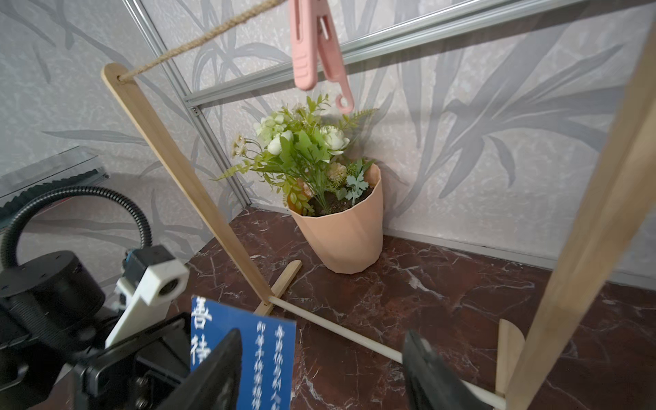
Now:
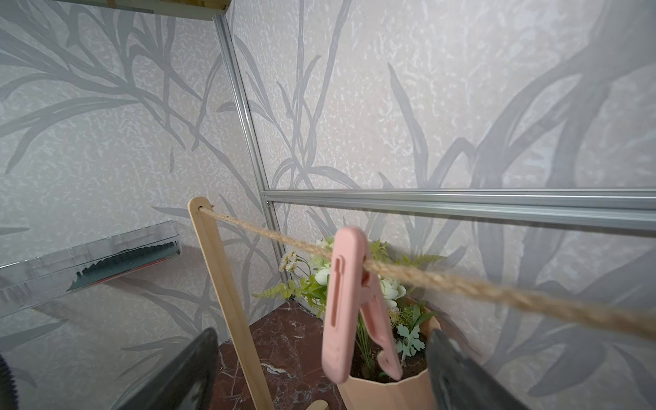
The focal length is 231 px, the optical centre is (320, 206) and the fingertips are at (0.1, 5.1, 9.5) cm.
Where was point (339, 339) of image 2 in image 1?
[303, 49]
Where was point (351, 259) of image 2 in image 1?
out of view
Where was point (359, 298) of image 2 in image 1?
[316, 9]
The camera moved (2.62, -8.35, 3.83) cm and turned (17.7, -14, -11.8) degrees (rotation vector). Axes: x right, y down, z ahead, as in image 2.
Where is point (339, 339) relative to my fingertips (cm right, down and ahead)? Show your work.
Match in image 1: (303, 49)
Lens distortion: small, but non-square pixels can throw off triangulation
Depth: about 9.3 cm
Right of the camera: about 0.8 cm
Down from the camera: about 5.0 cm
From the fingertips = (right, down, depth) - fingertips = (0.8, 5.0, 9.3) - (0.1, 5.1, 9.5) = (0.7, -0.1, -0.2) cm
Would closing now pinch that exact spot? yes
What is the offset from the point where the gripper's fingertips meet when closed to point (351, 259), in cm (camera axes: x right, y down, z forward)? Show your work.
Match in image 1: out of view, so can't triangulate
Depth: about 9.2 cm
Right of the camera = (x - centre x) * depth / focal length = (351 - 320) * 9.2 / 231 = 1.2 cm
Down from the camera = (y - centre y) * depth / focal length = (259 - 206) * 9.2 / 231 = 2.1 cm
From the fingertips = (right, down, depth) - fingertips = (1.2, 2.1, 9.2) - (0.1, 5.1, 9.5) = (1.1, -3.0, -0.3) cm
Would closing now pinch that exact spot? no
